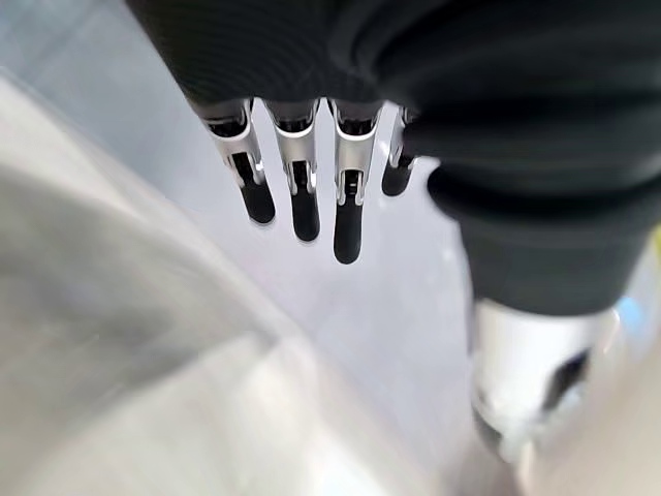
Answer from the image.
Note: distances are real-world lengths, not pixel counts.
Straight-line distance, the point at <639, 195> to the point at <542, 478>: 18.5cm.
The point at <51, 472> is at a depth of 8.7cm.
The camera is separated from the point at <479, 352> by 8.6cm.
